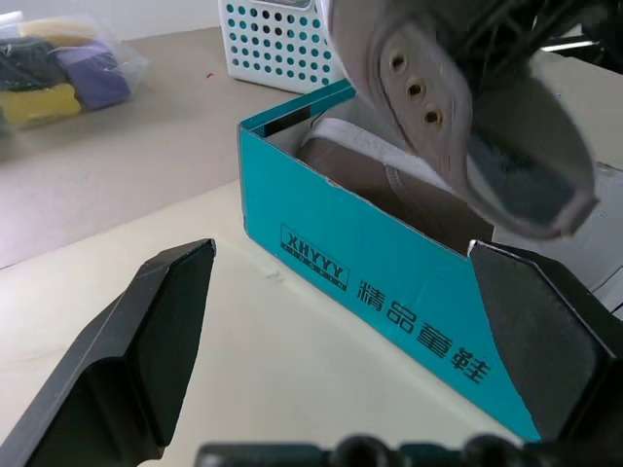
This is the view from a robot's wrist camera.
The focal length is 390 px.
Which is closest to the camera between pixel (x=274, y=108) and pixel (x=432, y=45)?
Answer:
pixel (x=432, y=45)
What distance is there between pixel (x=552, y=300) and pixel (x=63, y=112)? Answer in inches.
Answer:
17.8 inches
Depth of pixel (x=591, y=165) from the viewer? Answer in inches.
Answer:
5.3 inches
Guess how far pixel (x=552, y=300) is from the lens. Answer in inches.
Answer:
2.8 inches
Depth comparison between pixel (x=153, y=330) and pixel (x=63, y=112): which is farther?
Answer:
pixel (x=63, y=112)
